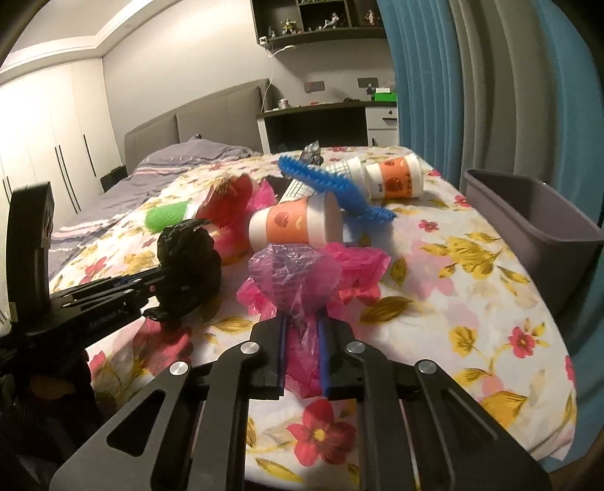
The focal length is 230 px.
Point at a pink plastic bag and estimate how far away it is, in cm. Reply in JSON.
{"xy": [292, 278], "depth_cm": 9.9}
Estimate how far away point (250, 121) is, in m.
1.618
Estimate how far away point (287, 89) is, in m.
1.677
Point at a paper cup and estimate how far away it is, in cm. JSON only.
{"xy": [311, 220], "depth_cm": 18.8}
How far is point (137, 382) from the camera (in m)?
0.134
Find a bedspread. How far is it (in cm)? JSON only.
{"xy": [458, 302], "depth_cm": 15.9}
